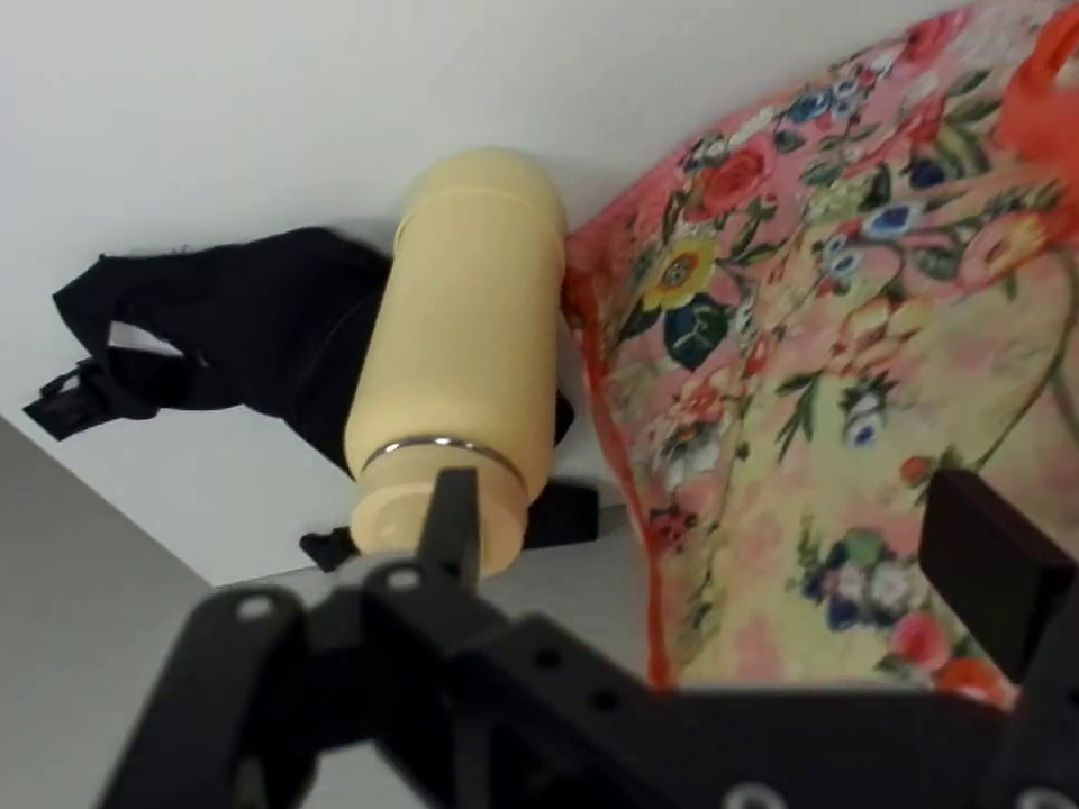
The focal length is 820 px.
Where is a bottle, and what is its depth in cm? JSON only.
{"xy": [460, 369], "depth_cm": 34.0}
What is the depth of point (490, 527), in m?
0.32
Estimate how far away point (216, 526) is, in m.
0.74
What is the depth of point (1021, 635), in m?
0.13
